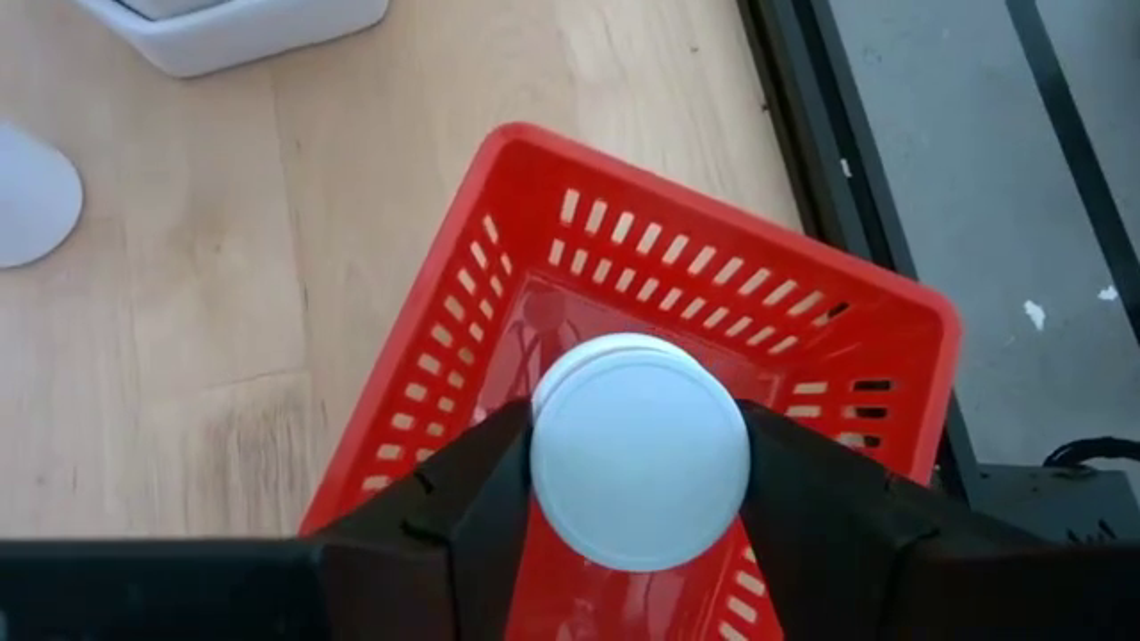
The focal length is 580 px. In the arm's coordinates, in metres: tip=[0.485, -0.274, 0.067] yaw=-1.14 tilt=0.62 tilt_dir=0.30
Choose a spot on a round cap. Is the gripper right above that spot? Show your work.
Round cap: pixel (638, 444)
Spot straight below the gripper: (629, 421)
Offset right in the image ~ -0.003 m
Offset up in the image ~ -0.005 m
Image right, in the arm's axes = (cos(yaw), sin(yaw)) = (cos(-1.14), sin(-1.14)) = (0.418, -0.909)
Image up, in the arm's axes = (-sin(yaw), cos(yaw)) = (0.909, 0.418)
Move = offset right * image right + offset up * image up = -0.003 * (0.418, -0.909) + (-0.005) * (0.909, 0.418) = (-0.006, 0.001) m
Target = tip + move = (0.485, -0.274) + (-0.006, 0.001) = (0.479, -0.273) m
Length of the move = sqrt((-0.006)**2 + 0.001**2) = 0.006 m
Lined up (within 0.02 m)? 0.006 < 0.02, so yes
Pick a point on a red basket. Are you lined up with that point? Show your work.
Red basket: pixel (583, 251)
Spot straight below the gripper: (629, 421)
Offset right in the image ~ -0.003 m
Offset up in the image ~ 0.050 m
Image right, in the arm's axes = (cos(yaw), sin(yaw)) = (cos(-1.14), sin(-1.14)) = (0.418, -0.909)
Image up, in the arm's axes = (-sin(yaw), cos(yaw)) = (0.909, 0.418)
Move = offset right * image right + offset up * image up = -0.003 * (0.418, -0.909) + 0.050 * (0.909, 0.418) = (0.044, 0.024) m
Target = tip + move = (0.485, -0.274) + (0.044, 0.024) = (0.529, -0.250) m
Length of the move = sqrt(0.044**2 + 0.024**2) = 0.050 m
Lined up (within 0.02 m)? 0.050 >= 0.02, so no
